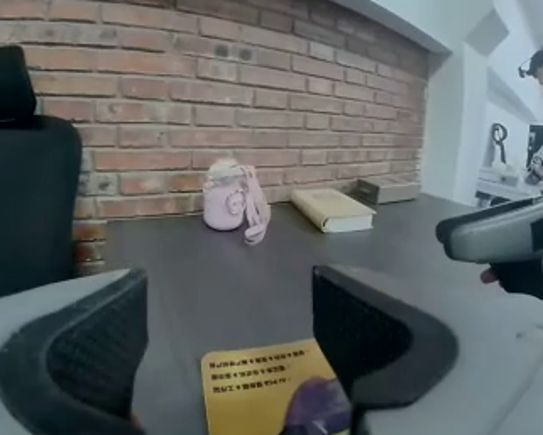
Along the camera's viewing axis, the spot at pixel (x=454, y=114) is 108.9 centimetres out.
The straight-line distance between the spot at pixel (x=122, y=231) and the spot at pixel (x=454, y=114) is 146.1 centimetres.
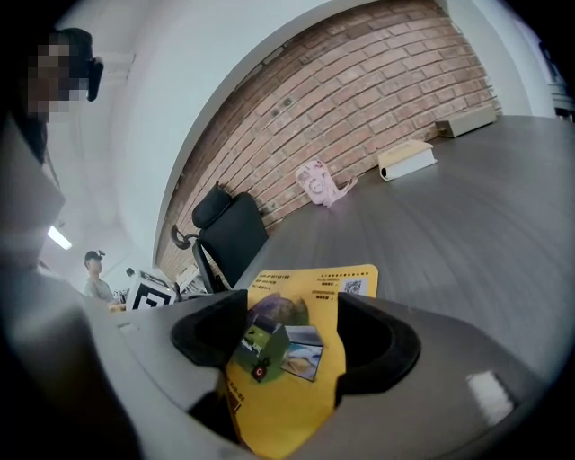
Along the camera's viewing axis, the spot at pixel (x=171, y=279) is 266.2 centimetres out.
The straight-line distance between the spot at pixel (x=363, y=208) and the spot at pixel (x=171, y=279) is 422.9 centimetres.
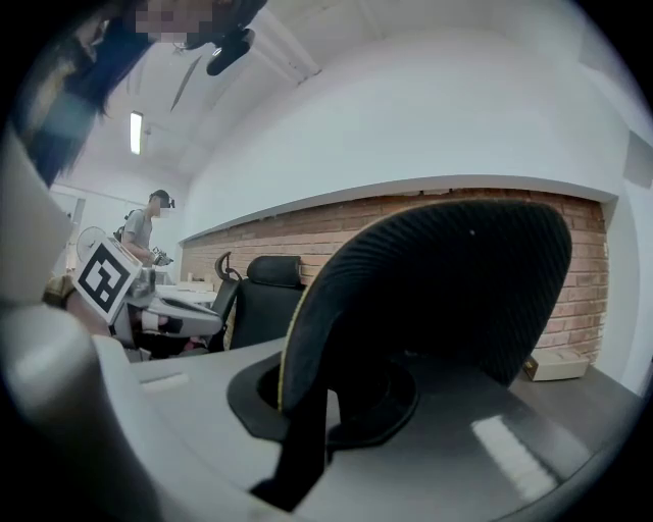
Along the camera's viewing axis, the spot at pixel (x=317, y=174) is 66.2 centimetres out.
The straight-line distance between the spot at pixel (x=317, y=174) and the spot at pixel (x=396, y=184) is 35.8 centimetres.
